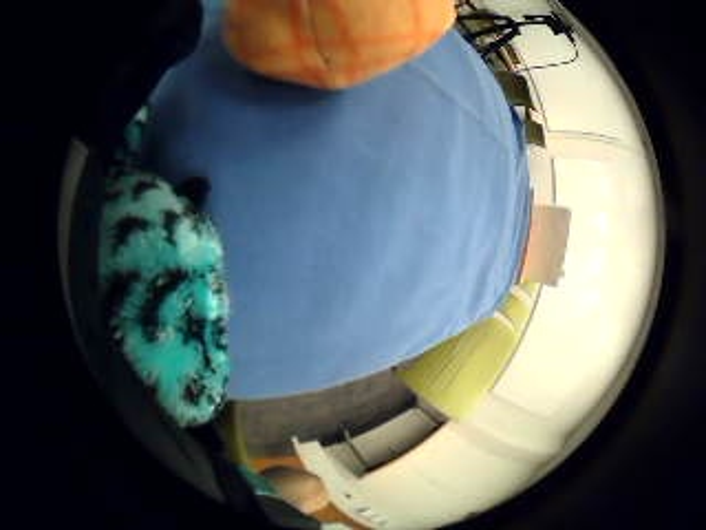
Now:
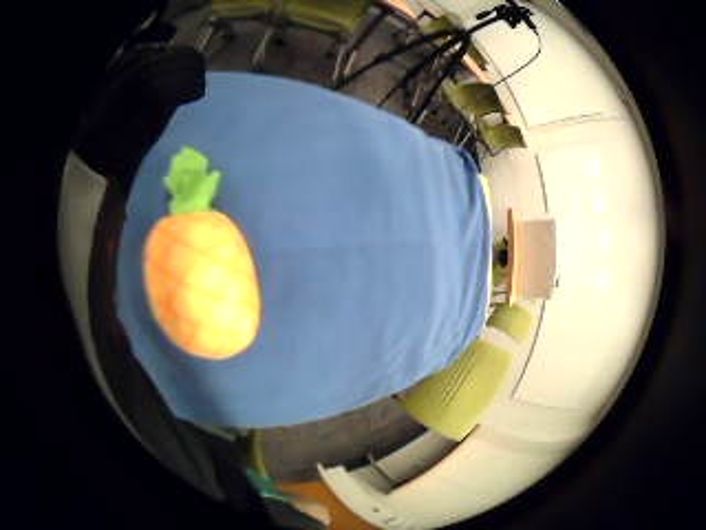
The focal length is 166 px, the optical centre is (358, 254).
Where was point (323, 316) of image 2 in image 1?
[439, 152]
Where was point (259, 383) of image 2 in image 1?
[303, 246]
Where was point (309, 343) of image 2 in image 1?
[420, 183]
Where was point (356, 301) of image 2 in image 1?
[465, 160]
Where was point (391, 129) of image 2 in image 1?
[469, 55]
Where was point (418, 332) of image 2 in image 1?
[493, 249]
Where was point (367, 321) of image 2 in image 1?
[470, 196]
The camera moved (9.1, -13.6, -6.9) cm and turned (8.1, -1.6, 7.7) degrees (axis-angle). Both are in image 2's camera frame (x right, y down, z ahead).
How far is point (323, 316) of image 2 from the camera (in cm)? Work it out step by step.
Same point in image 1: (439, 152)
Lens distortion: too large to triangulate
Estimated depth ≈ 17.8 cm
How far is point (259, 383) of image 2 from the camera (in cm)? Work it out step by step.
Same point in image 1: (303, 246)
Lens distortion: too large to triangulate
Estimated depth ≈ 13.9 cm
